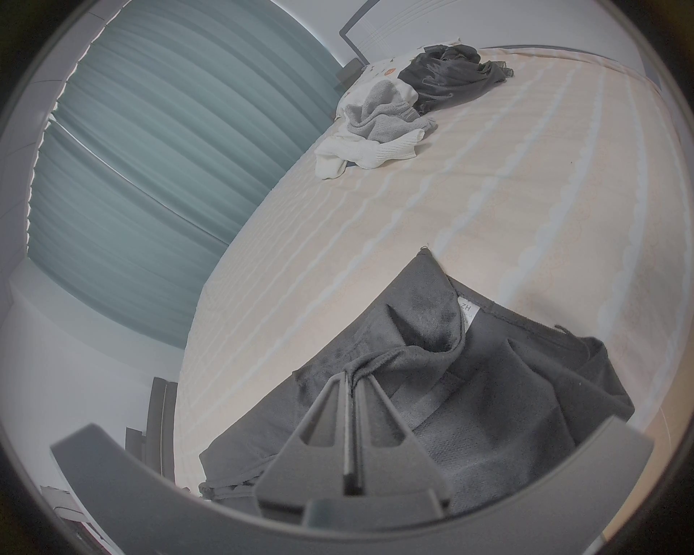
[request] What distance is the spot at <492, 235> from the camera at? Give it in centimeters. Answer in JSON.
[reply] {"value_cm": 14.4}
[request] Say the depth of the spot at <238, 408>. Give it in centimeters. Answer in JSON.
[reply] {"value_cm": 26.9}
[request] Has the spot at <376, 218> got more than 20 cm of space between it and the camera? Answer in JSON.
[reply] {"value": true}
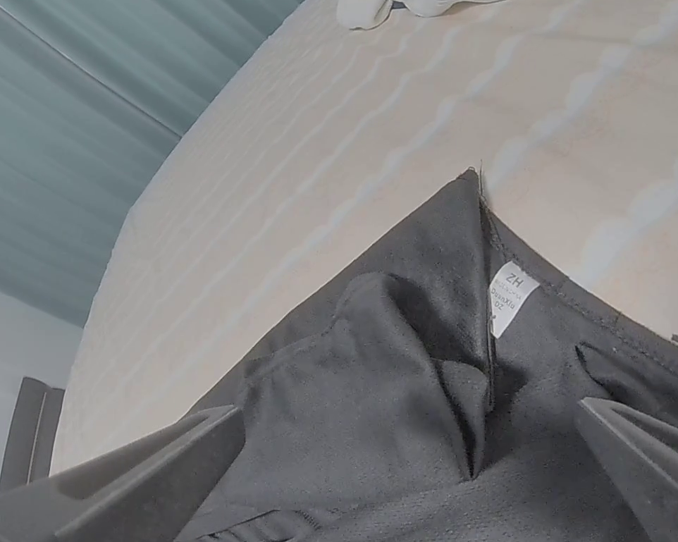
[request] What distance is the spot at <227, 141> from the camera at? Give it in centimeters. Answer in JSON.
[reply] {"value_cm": 68.8}
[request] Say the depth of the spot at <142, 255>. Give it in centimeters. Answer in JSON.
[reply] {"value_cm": 81.9}
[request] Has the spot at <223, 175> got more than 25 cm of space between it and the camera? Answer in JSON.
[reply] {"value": true}
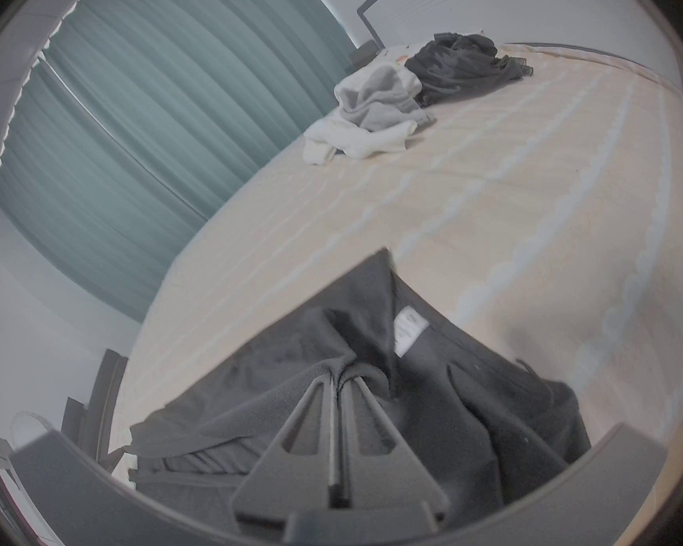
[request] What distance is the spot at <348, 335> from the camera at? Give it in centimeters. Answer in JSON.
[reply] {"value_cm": 15.1}
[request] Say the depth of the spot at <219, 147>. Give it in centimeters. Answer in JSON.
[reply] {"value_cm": 117.4}
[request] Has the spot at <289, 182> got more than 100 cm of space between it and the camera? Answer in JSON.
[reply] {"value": false}
